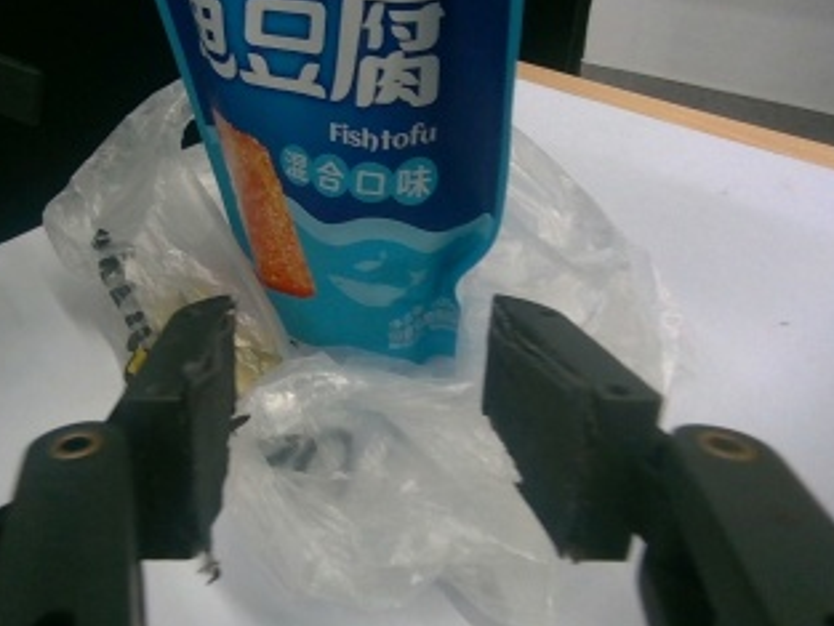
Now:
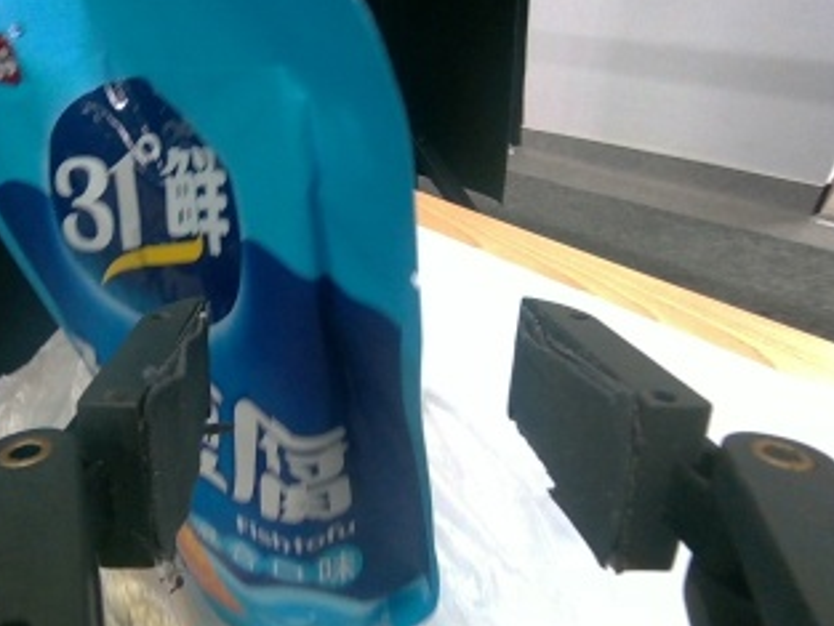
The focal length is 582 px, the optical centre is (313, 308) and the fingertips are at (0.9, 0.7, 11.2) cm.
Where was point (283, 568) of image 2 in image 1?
[367, 180]
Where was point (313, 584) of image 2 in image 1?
[391, 201]
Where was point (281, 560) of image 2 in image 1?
[365, 171]
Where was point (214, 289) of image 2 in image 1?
out of view
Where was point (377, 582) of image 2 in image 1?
[448, 210]
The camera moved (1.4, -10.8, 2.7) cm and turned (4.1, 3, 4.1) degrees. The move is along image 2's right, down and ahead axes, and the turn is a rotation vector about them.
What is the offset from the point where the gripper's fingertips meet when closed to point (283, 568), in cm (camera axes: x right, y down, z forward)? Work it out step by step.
In image 1: (367, 180)
Lens distortion: small
Corrected for the turn = (367, 180) rotated by (-4.1, -3, -4.1) degrees = (328, 221)
Parallax in y = 221 - 568 = -347 px
Pixels from centre = 221 - 308 = -87 px
Depth = (focal length * move down - pixels from centre * move ahead) / parallax = (582 * (-10.8) - (-87) * 2.7) / (-347) = (-6285.6 - (-234.9)) / (-347) = -6050.7 / (-347) = 17.4 cm
Right of the camera = (x - centre x) * depth / focal length = (283 - 313) * 17.4 / 582 = -0.9 cm
Down from the camera = (y - centre y) * depth / focal length = (568 - 308) * 17.4 / 582 = 7.8 cm
From the fingertips = (right, down, depth) - fingertips = (-0.9, 7.8, 17.4) - (0.9, 0.7, 11.2) = (-1.8, 7.1, 6.2) cm
Would closing now pinch that exact spot? no
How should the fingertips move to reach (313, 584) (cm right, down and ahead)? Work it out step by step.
In image 1: (391, 201)
Lens distortion: small
Corrected for the turn = (391, 201) rotated by (-4.1, -3, -4.1) degrees = (353, 240)
Parallax in y = 240 - 584 = -344 px
Pixels from centre = 240 - 308 = -68 px
Depth = (focal length * move down - pixels from centre * move ahead) / parallax = (582 * (-10.8) - (-68) * 2.7) / (-344) = (-6285.6 - (-183.6)) / (-344) = -6102 / (-344) = 17.7 cm
Right of the camera = (x - centre x) * depth / focal length = (313 - 313) * 17.7 / 582 = 0.0 cm
Down from the camera = (y - centre y) * depth / focal length = (584 - 308) * 17.7 / 582 = 8.4 cm
From the fingertips = (right, down, depth) - fingertips = (0.0, 8.4, 17.7) - (0.9, 0.7, 11.2) = (-0.9, 7.7, 6.5) cm
Would closing now pinch that exact spot? no
